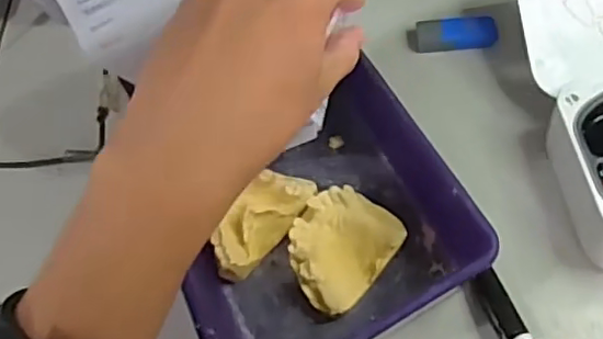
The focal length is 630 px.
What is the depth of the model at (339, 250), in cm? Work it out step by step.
Edges: (387, 209), (313, 308)
Actual size ≈ 7.4 cm
Size in the image = √((387 - 313)² + (308 - 209)²) = 124 px
Distance from the camera = focal length · actual size / size in the image = 630 · 7.4 / 124 = 37.6 cm
